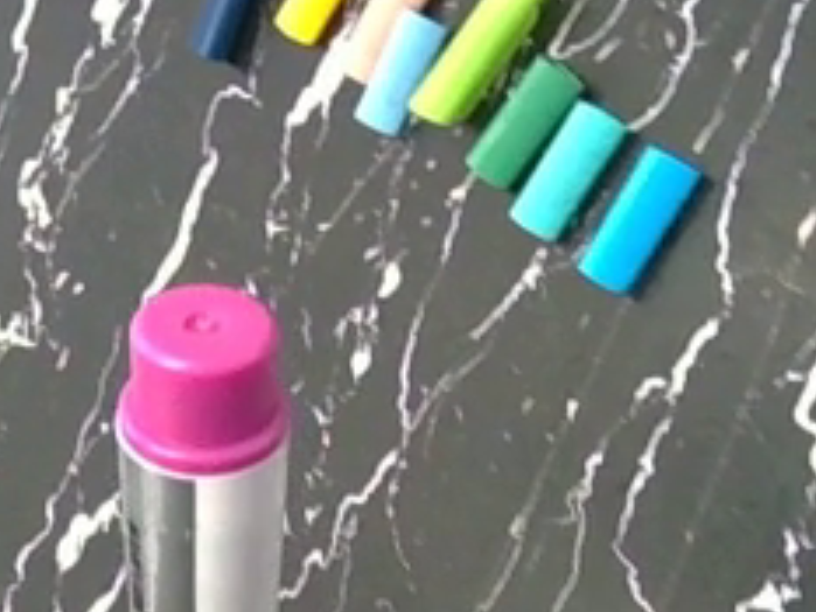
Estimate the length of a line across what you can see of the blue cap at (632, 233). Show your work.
Actual size ≈ 3.0 cm
Opposite edges: (601, 285), (676, 160)
Size in the image = √((676 − 601)² + (285 − 160)²) = 146 px
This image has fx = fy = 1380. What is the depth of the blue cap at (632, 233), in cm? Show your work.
Distance from the camera = focal length × actual size ÷ size in the image = 1380 × 3.0 ÷ 146 = 28.4 cm
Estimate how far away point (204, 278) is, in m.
0.409
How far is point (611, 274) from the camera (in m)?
0.295
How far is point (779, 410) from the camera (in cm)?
27.0
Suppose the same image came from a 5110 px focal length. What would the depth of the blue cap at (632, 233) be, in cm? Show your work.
Distance from the camera = focal length × actual size ÷ size in the image = 5110 × 3.0 ÷ 146 = 105.0 cm
